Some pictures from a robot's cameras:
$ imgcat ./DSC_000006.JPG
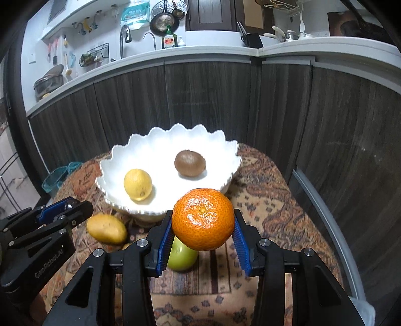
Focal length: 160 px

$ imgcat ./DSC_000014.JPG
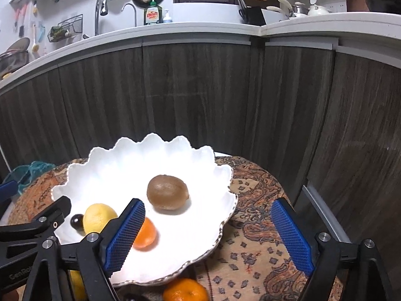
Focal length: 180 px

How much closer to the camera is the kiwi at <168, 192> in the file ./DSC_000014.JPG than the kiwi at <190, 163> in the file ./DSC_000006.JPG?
0.057 m
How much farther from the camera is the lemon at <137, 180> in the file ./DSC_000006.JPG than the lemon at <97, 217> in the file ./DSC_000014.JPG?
0.063 m
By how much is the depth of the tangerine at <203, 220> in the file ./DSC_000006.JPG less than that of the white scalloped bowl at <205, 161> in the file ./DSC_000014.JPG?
0.213 m
